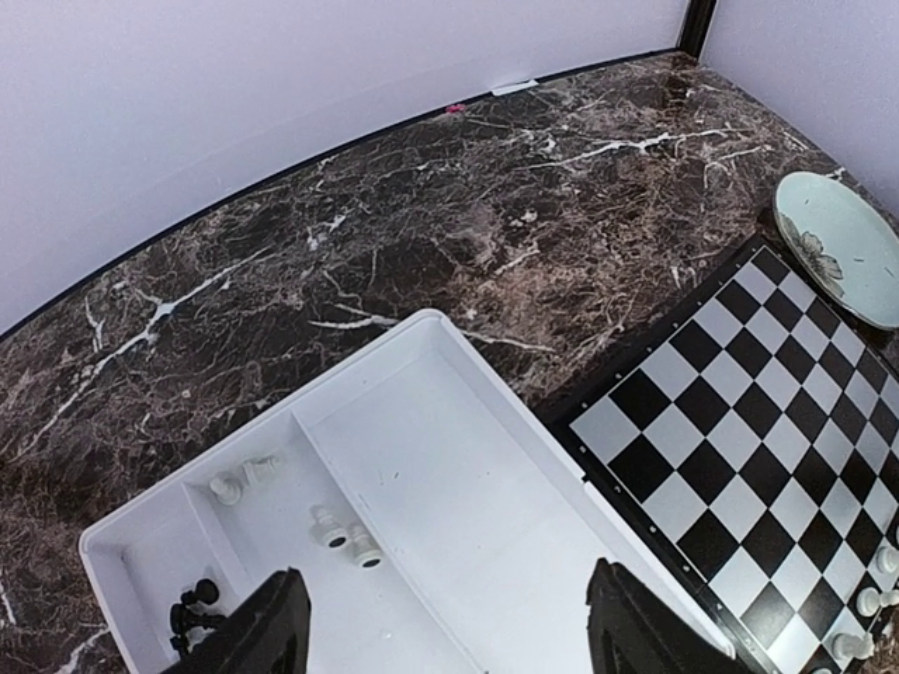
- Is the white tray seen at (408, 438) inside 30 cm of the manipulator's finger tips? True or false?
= True
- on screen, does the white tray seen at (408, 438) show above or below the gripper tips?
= Above
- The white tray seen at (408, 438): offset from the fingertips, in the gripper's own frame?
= Left 2.1 cm, down 8.4 cm, forward 17.5 cm
